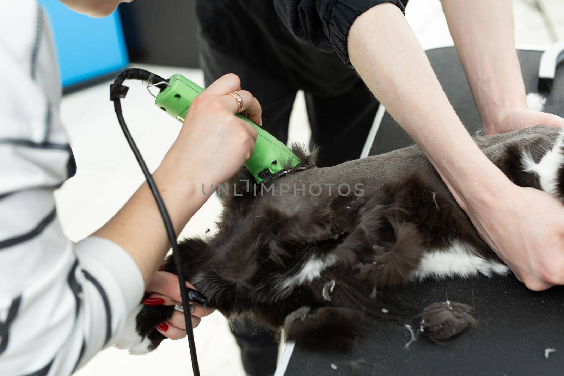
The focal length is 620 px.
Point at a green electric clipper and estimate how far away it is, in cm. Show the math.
Pixel: (264, 145)
Endpoints: (154, 84), (294, 166)
Span in the image = √((294 - 154)² + (166 - 84)²) = 162 px
Actual span ≈ 17.5 cm
Depth = focal length × actual span / span in the image = 620 × 17.5 / 162 = 67.0 cm
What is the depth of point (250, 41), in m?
0.905
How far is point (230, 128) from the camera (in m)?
0.587
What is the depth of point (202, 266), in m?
0.637
